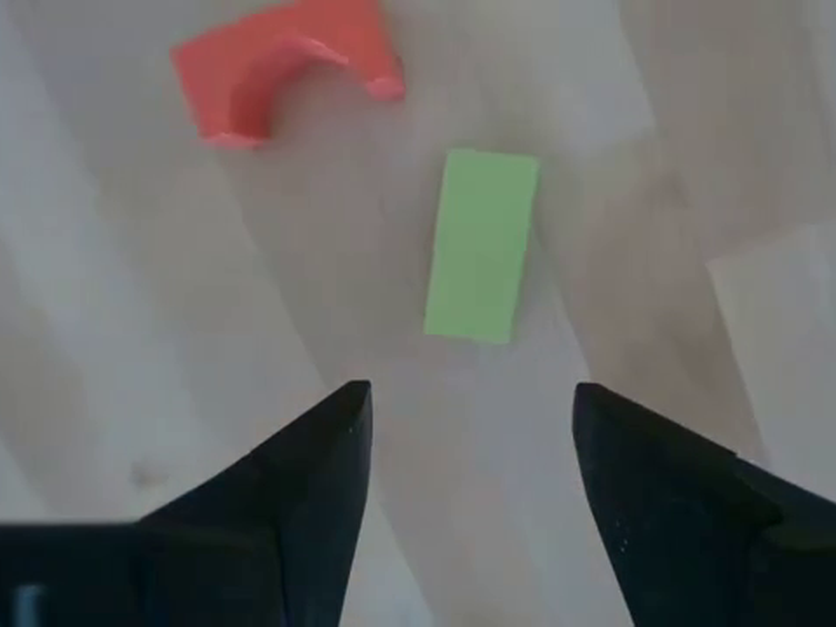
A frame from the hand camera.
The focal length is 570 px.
Question: Which way could the green block @ [483, 225] slide in the image and risk hitting the red arch block @ [239, 61], left or right?
Options: left | right
Answer: left

Question: Suppose something hits the red arch block @ [239, 61] on the side next to the green block @ [483, 225]. Does the red arch block @ [239, 61] move left or right in the image?
Options: right | left
Answer: left

Question: If the picture loses rows of pixels from its top, does the red arch block @ [239, 61] outlast the green block @ [483, 225]?
Options: no | yes
Answer: no

